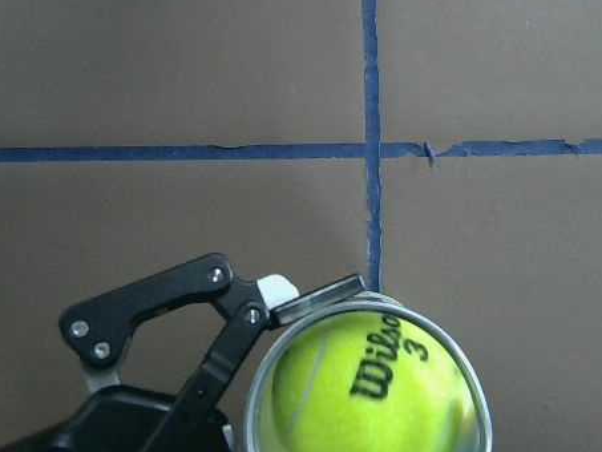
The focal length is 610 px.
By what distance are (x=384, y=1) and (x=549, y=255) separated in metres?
0.201

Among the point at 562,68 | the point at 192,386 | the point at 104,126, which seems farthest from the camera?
the point at 104,126

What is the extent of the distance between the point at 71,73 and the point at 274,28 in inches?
5.74

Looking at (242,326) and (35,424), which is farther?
(35,424)

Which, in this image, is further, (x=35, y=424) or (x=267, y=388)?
(x=35, y=424)

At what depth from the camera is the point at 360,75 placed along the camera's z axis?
41.0 cm

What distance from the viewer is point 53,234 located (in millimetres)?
422

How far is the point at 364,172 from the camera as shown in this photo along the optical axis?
0.405 metres

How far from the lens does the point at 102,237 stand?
1.372 ft

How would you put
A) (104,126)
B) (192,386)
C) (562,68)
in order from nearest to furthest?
(192,386)
(562,68)
(104,126)

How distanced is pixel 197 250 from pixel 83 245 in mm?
78

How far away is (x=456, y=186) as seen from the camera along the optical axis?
0.399m

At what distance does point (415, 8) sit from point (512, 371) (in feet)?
0.808

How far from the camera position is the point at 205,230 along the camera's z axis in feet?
1.352

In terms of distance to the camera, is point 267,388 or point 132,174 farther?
point 132,174

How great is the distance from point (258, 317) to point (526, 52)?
28.9cm

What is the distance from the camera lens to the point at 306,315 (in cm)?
21.4

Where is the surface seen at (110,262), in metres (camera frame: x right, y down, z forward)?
(-0.127, 0.024, 0.417)

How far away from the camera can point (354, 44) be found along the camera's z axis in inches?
16.23

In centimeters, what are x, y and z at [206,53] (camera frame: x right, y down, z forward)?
(-6.5, -11.9, 42.1)

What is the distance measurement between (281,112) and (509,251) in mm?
176

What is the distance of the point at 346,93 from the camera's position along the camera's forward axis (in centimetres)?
41.0

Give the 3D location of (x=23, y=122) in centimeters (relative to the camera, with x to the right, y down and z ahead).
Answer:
(-19.3, -7.2, 43.0)
